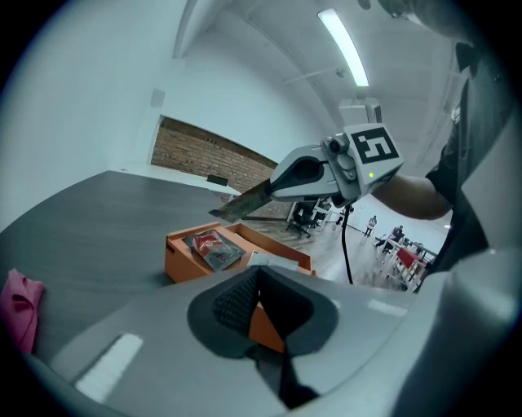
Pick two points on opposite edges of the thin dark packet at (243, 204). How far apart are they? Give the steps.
Physical size ≈ 3.2 cm
Opposite edges: (238, 195), (248, 213)
Size in pixels = √((248 - 238)² + (213 - 195)²) = 21 px
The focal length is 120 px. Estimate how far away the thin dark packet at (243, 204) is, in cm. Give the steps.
Depth = focal length × physical size / size in pixels = 120 × 3.2 / 21 = 18.3 cm
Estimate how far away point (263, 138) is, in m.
2.028
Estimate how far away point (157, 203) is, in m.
0.424
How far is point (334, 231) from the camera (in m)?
4.048
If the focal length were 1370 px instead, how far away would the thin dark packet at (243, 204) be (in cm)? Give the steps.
Depth = focal length × physical size / size in pixels = 1370 × 3.2 / 21 = 208.8 cm
